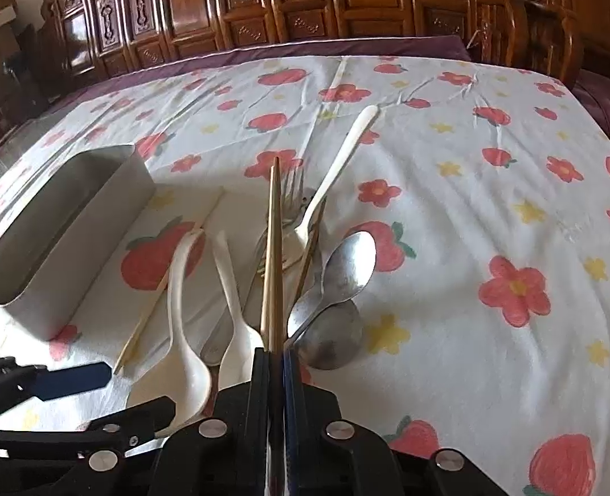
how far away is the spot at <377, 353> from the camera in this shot Approx. 0.19 meters
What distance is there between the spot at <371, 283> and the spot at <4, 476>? Approx. 0.22 meters
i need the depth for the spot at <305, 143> Approx. 0.36 meters
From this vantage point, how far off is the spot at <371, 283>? Approx. 0.23 meters
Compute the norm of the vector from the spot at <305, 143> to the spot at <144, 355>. Approx. 0.26 meters
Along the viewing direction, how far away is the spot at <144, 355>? Approx. 0.21 meters
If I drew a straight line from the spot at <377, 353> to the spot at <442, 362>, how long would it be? Approx. 0.04 meters
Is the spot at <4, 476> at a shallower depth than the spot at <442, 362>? Yes
